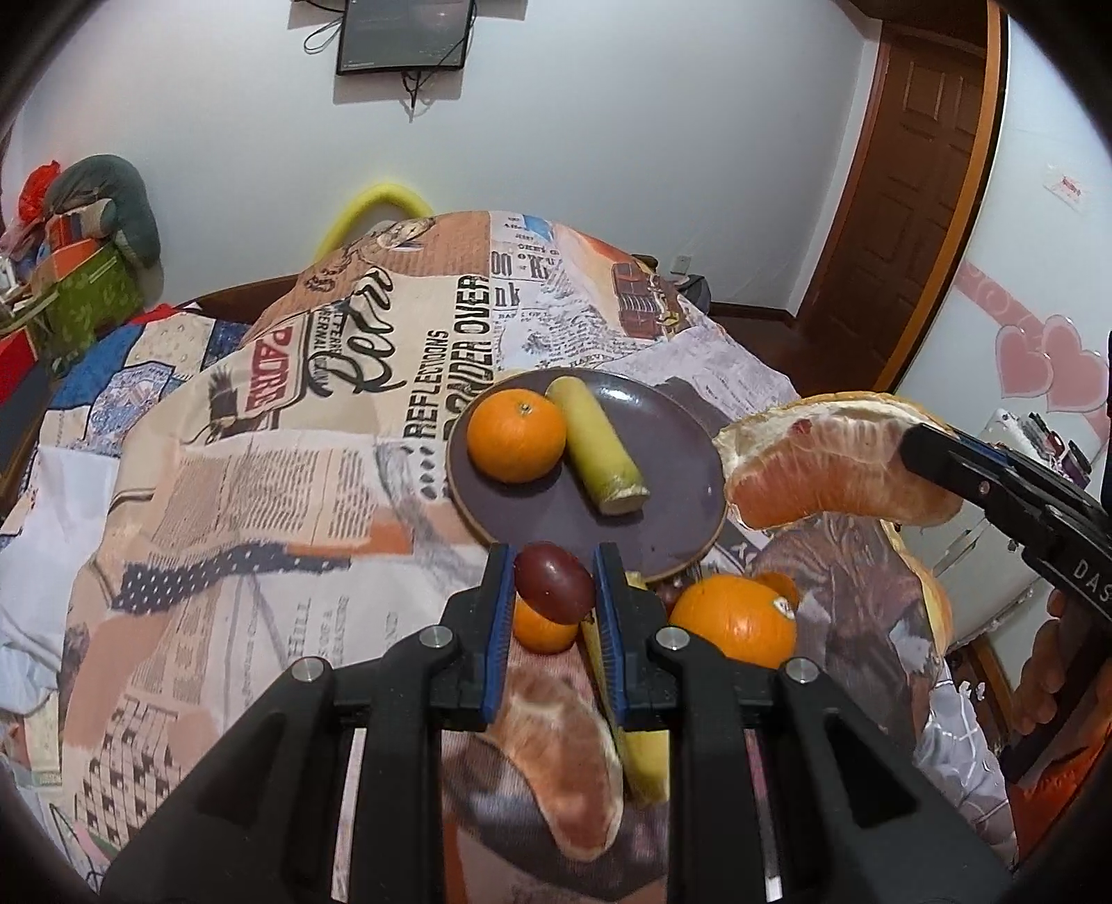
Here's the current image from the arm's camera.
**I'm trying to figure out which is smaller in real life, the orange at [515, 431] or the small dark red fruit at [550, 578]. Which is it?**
The small dark red fruit

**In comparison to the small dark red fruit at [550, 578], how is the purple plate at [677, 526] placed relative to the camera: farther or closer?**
Farther

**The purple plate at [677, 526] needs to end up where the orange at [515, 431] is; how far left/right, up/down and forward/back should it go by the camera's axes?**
Left 10.3 cm, then up 6.0 cm, then back 1.1 cm

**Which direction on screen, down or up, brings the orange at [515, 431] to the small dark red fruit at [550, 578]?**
Down

